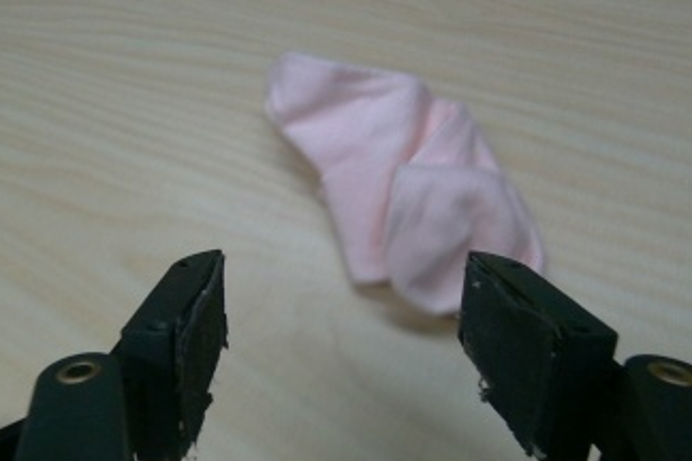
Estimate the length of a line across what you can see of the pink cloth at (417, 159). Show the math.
True size ~ 6.4 cm
Endpoints: (328, 205), (477, 129)
Apparent size = sqrt((477 - 328)**2 + (205 - 129)**2) = 167 px
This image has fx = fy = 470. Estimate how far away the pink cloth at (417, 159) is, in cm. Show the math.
Distance = focal length * true size / apparent size = 470 * 6.4 / 167 = 18.0 cm
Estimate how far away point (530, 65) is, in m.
0.205
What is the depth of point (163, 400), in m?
0.069
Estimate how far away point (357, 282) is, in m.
0.169
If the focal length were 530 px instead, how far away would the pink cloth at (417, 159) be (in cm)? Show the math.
Distance = focal length * true size / apparent size = 530 * 6.4 / 167 = 20.3 cm
